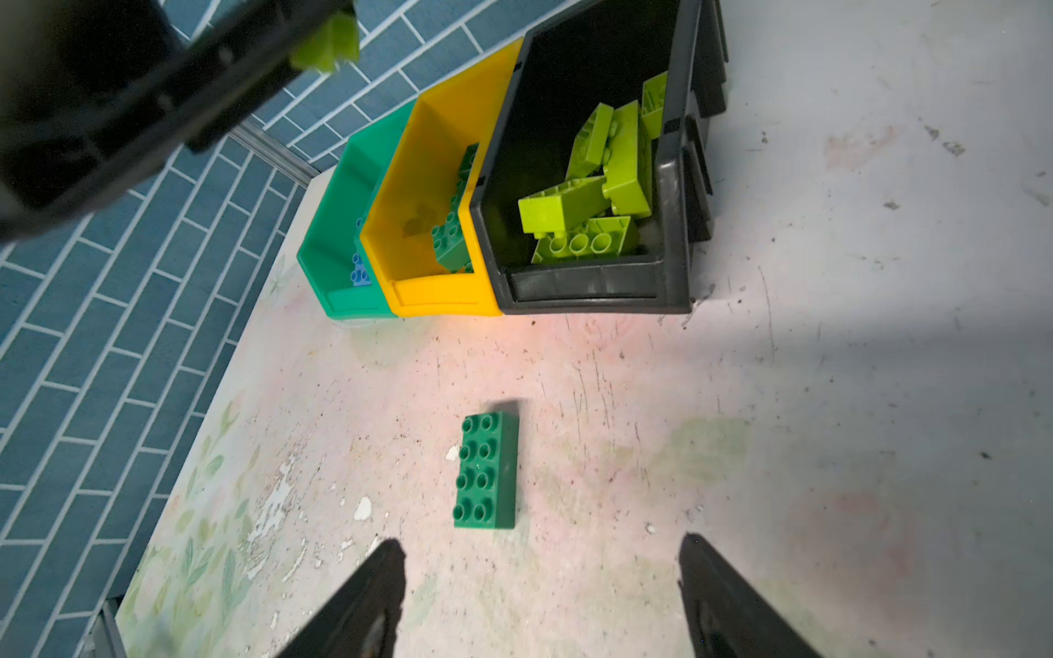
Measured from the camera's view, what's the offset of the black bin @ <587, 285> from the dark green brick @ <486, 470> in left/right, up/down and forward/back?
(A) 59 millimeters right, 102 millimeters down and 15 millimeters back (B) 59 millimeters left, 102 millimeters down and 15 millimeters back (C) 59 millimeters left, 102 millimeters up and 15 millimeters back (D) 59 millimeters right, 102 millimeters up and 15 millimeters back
D
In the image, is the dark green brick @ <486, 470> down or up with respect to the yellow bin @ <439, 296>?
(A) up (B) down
B
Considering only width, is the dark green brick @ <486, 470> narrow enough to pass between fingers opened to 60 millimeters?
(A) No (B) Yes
B
